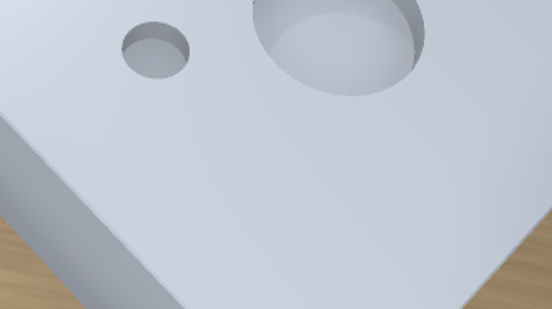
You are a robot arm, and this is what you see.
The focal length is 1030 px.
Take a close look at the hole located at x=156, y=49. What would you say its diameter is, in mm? 14
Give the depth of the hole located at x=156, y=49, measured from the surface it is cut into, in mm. 6
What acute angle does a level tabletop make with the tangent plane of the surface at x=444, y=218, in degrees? 0
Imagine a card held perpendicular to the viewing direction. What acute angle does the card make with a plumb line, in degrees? 61
